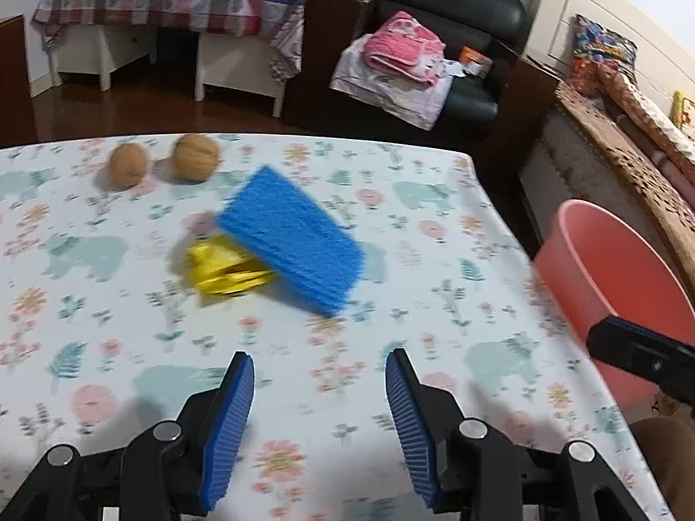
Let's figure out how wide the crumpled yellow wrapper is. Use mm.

32

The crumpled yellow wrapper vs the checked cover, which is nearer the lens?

crumpled yellow wrapper

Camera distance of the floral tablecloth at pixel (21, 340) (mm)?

157

